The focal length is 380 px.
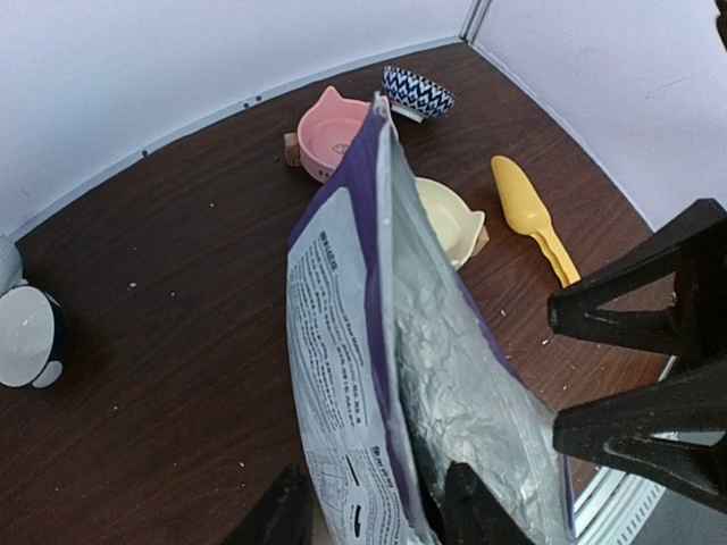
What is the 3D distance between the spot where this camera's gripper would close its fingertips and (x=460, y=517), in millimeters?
32

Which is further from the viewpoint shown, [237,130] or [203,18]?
[237,130]

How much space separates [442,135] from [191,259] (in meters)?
0.400

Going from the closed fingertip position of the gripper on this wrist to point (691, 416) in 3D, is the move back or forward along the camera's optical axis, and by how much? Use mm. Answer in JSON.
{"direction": "back", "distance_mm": 28}

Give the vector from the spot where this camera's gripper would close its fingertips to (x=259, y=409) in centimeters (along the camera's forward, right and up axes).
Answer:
(27.0, -11.6, -7.4)

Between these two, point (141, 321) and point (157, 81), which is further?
point (157, 81)

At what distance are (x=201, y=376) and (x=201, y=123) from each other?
0.368 metres

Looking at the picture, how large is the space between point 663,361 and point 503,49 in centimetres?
68.0

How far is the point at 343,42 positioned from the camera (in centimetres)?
55.7

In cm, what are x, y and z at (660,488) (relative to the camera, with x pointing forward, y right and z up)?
(38.8, 41.4, -29.5)

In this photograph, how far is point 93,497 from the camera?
0.287 metres

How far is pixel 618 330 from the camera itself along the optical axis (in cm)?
13.0

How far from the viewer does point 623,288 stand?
118mm

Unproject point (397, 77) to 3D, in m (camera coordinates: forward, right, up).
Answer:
(0.472, 0.033, 0.283)

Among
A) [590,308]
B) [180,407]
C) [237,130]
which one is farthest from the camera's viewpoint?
[237,130]

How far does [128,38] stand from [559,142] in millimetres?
687

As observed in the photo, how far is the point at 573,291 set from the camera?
0.127 metres

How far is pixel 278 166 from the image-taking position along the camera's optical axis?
1.572 ft

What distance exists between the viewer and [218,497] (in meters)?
0.320

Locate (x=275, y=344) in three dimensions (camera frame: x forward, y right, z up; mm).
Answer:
(391, -103, -64)

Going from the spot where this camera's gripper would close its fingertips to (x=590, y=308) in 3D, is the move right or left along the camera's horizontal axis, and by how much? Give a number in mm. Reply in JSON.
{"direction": "right", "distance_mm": 81}

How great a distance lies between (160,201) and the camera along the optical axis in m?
0.432

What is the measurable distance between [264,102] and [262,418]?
1.469 ft

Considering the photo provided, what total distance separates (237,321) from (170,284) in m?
0.094

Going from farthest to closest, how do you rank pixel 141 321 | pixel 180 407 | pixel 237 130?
pixel 237 130
pixel 141 321
pixel 180 407

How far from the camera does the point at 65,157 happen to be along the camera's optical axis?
379mm

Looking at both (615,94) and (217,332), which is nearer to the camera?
(217,332)
